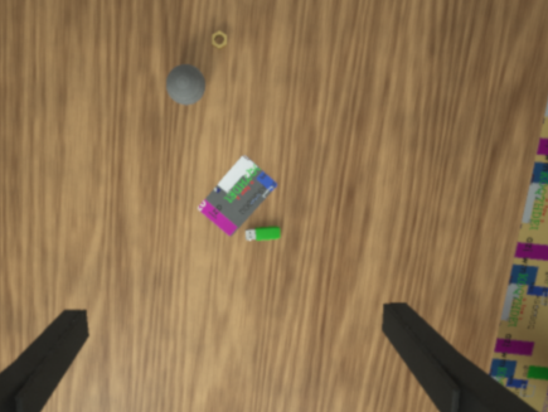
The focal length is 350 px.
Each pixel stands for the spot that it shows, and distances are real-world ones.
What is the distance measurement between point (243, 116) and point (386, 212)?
0.202 metres

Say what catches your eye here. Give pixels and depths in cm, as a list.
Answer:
- USB stick (263, 233): 42.4 cm
- card (237, 195): 41.9 cm
- nut (216, 35): 37.3 cm
- ball (185, 85): 34.9 cm

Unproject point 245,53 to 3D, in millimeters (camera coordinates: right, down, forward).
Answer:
(-33, -172, 387)

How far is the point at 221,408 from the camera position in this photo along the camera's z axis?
475mm

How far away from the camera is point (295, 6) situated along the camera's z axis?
382 millimetres

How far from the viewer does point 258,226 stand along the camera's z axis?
429mm

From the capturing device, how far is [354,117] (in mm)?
413

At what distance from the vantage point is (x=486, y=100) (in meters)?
0.422

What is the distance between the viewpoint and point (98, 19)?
0.365 m

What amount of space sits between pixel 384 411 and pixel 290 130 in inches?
14.91

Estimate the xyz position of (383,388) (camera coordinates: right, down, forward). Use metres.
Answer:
(0.135, 0.230, 0.487)

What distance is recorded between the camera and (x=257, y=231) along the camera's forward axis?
1.388ft

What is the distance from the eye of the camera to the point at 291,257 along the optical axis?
441mm
